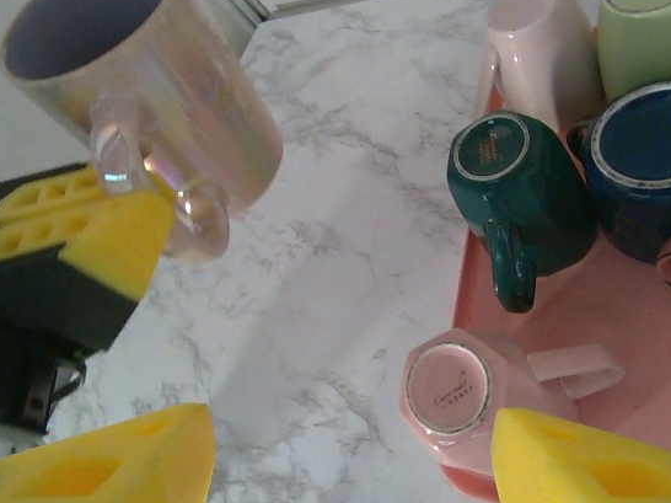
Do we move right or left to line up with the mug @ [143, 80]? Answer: left
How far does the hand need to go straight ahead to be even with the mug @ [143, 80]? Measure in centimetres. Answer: 12
